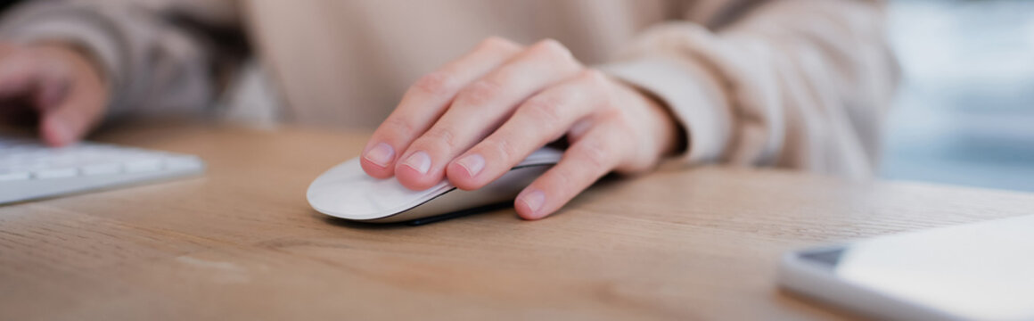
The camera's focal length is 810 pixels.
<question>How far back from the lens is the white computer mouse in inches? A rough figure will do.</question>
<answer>It's about 11 inches away.</answer>
